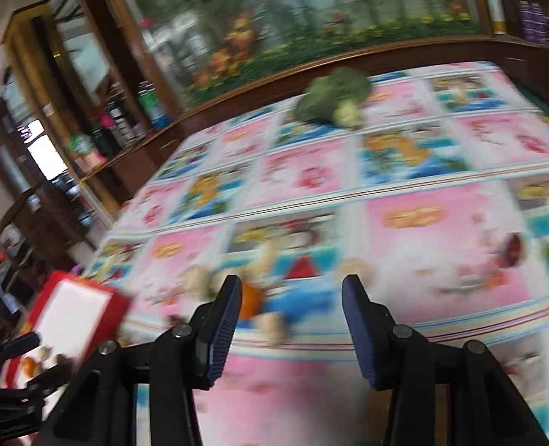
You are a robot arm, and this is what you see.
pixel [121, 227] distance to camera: 42.3cm
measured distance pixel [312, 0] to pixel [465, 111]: 105.3cm
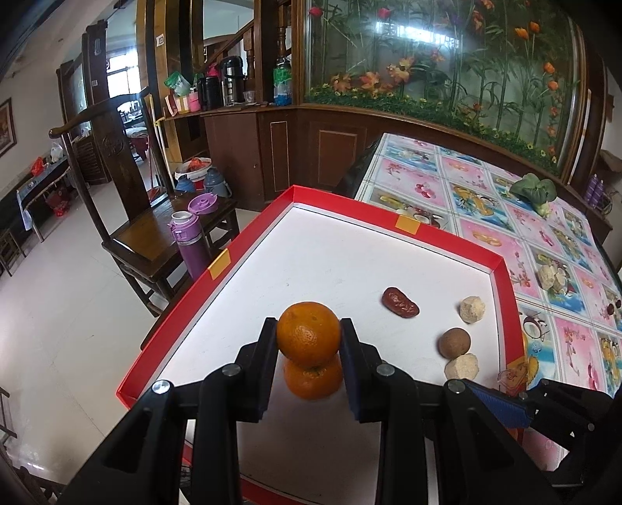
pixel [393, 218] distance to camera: 23.7cm
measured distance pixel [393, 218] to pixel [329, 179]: 129.9cm
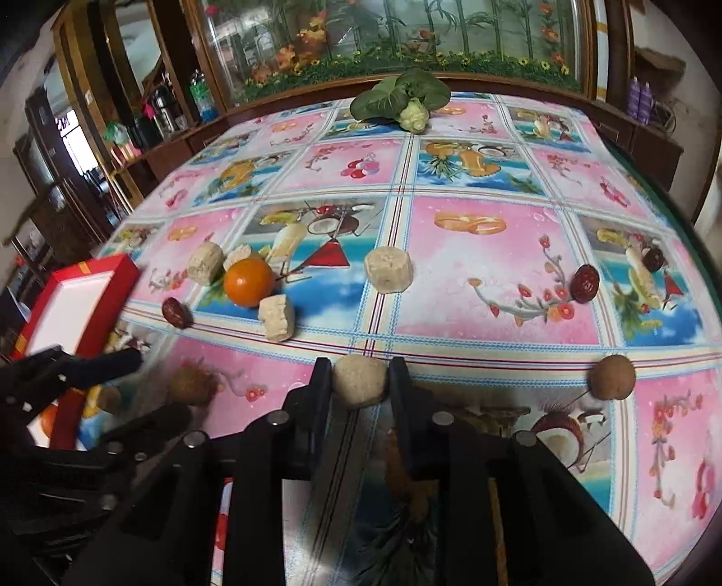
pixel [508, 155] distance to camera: 24.8cm
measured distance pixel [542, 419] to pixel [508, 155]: 27.6cm
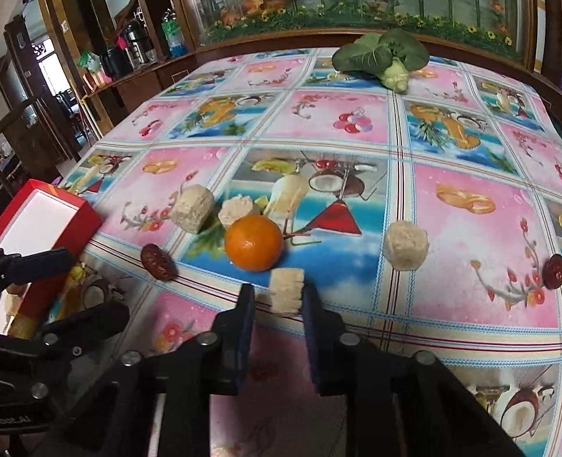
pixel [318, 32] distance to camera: 85.8cm
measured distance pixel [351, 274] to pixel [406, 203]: 6.7cm
